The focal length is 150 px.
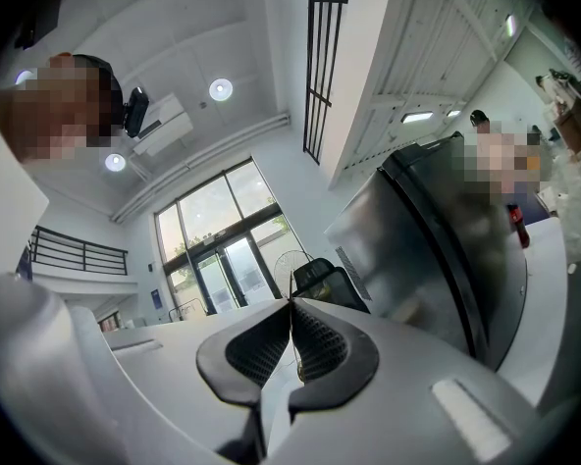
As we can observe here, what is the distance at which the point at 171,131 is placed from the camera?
246.2cm

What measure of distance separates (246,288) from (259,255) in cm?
78.8

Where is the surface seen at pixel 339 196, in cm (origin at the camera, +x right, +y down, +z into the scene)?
(109.1, -80.1, 317.9)

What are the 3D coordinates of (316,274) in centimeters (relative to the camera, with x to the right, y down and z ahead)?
(20.2, 32.6, 112.7)

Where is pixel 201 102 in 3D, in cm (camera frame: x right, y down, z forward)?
(-218.6, -316.2, 256.3)

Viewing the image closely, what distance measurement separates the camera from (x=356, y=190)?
319.4 centimetres

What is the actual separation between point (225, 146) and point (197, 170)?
1.026 meters

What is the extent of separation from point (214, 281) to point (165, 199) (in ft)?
9.284

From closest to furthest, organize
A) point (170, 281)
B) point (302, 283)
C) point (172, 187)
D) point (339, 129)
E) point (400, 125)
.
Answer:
1. point (302, 283)
2. point (339, 129)
3. point (400, 125)
4. point (170, 281)
5. point (172, 187)

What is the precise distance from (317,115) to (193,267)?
4.253 meters

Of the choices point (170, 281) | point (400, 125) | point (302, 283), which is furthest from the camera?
point (170, 281)

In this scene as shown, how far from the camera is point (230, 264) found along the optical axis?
10.553 feet

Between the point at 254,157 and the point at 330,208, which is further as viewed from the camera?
the point at 254,157

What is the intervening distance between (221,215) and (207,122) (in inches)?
103.02

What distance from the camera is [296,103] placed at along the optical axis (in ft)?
8.977

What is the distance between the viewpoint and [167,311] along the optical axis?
2.666 meters

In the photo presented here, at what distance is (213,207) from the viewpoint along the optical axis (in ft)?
11.797

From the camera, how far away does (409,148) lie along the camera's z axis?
0.159 metres

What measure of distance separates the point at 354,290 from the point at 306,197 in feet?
8.144

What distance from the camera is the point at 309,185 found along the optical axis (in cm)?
328.5

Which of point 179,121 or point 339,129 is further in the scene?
point 179,121

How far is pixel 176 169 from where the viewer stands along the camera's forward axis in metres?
3.139
